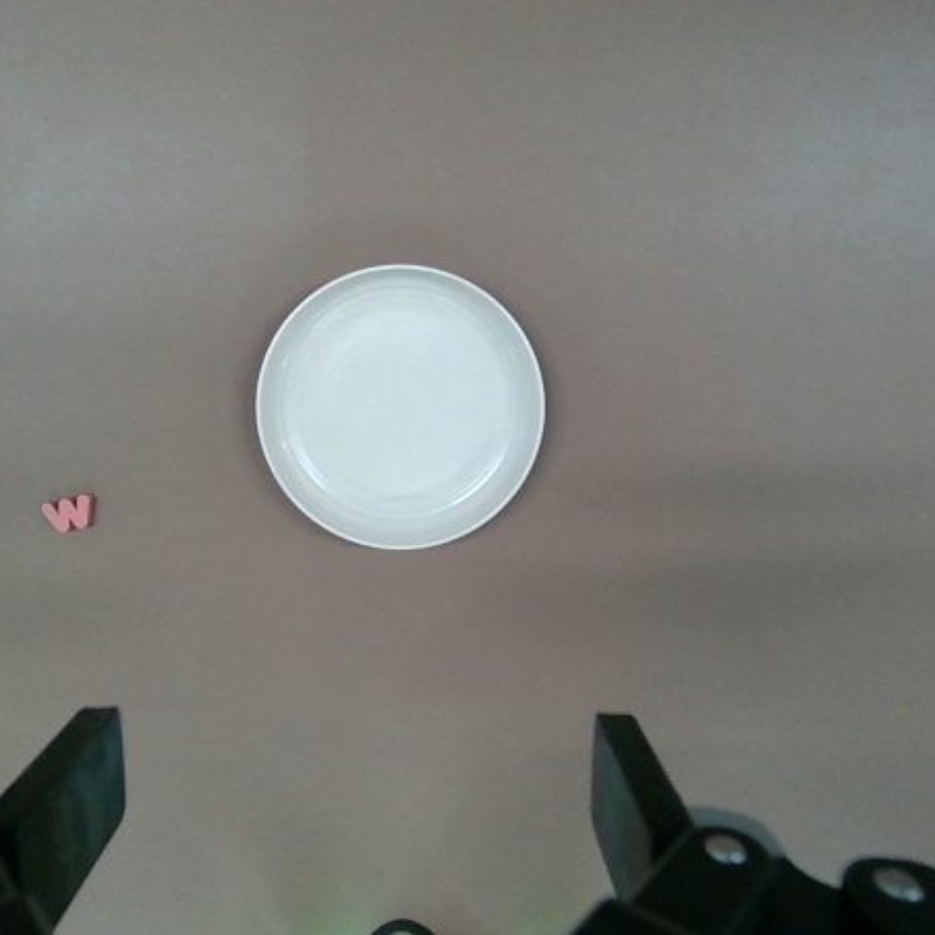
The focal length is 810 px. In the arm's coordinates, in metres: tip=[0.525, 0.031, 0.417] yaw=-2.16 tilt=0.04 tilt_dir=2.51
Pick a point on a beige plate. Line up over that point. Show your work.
Beige plate: at (403, 407)
Where the gripper would land: (398, 430)
Gap right in the image ≈ 0.004 m
Gap up in the image ≈ 0.017 m
Image right, in the arm's axes = (cos(yaw), sin(yaw)) = (cos(-2.16), sin(-2.16)) = (-0.556, -0.831)
Image up, in the arm's axes = (-sin(yaw), cos(yaw)) = (0.831, -0.556)
Move = gap right · image right + gap up · image up = 0.004 · (-0.556, -0.831) + 0.017 · (0.831, -0.556) = (0.012, -0.013) m
New position = tip + move = (0.525, 0.031) + (0.012, -0.013) = (0.537, 0.018) m
Distance to move = √(0.012² + (-0.013)²) = 0.018 m
Already lined up (within 0.02 m)? 0.018 < 0.02, so yes
